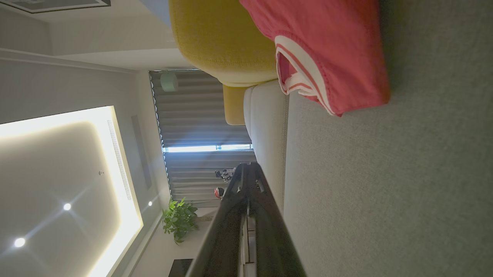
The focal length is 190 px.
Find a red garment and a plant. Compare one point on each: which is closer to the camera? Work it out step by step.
Red garment: at (322, 31), depth ~ 14.6 cm
Plant: at (178, 216), depth ~ 353.7 cm
Depths: 14.6 < 353.7
Closer: red garment
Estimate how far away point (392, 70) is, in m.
0.136
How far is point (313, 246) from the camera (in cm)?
28.6
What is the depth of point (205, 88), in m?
3.691
